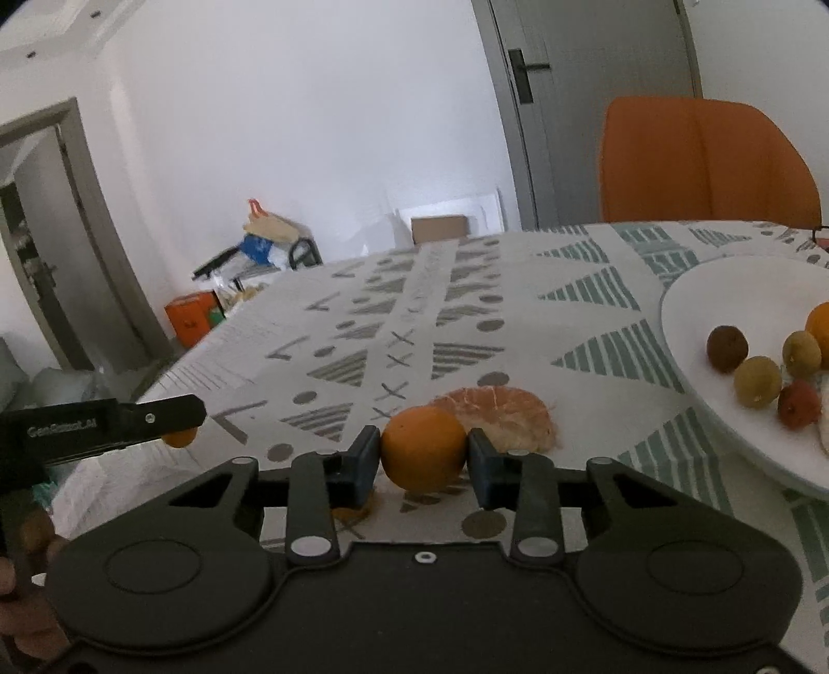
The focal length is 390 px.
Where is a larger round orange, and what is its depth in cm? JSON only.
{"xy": [424, 440], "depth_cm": 12.4}
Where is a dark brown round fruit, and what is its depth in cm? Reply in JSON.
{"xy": [726, 349], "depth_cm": 16.3}
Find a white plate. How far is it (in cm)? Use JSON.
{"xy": [726, 298], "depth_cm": 19.2}
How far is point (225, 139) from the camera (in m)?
1.63
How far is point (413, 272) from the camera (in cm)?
40.1
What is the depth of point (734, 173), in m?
0.49
